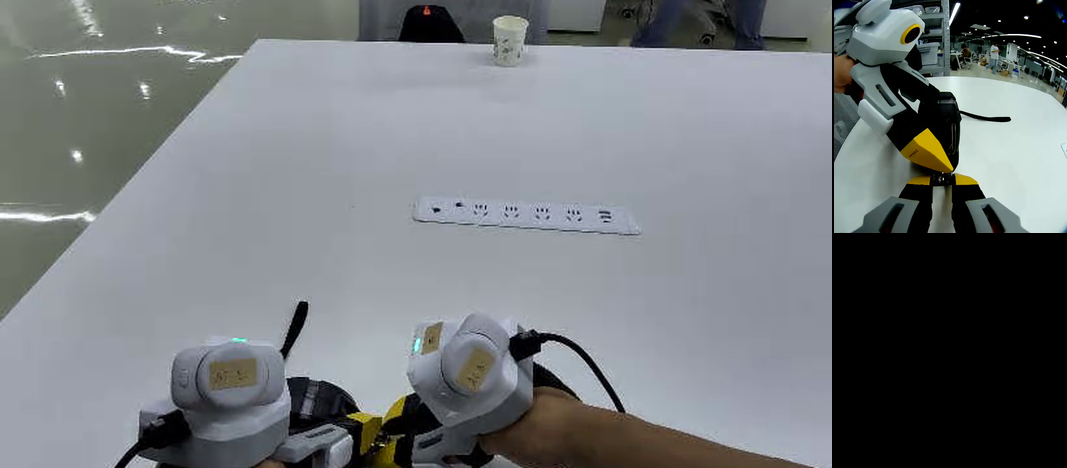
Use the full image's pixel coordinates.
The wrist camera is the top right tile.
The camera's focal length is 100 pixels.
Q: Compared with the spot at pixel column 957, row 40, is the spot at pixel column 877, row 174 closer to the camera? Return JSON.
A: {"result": true}
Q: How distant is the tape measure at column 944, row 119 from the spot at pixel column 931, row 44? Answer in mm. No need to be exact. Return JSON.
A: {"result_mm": 1069}
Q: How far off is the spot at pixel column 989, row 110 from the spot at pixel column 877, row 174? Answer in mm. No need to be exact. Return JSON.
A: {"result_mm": 286}
